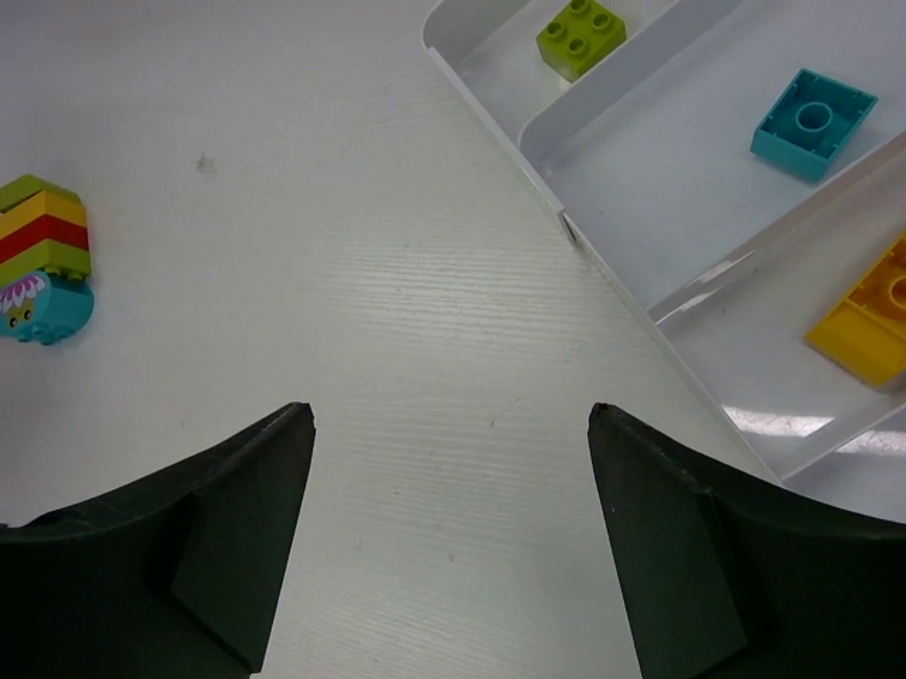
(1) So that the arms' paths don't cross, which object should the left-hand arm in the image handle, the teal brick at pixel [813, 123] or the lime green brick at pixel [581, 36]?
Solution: the lime green brick
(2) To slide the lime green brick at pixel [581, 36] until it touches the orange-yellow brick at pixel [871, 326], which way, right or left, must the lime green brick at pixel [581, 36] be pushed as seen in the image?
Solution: right
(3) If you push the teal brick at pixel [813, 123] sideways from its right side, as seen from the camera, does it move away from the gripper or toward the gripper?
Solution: toward the gripper
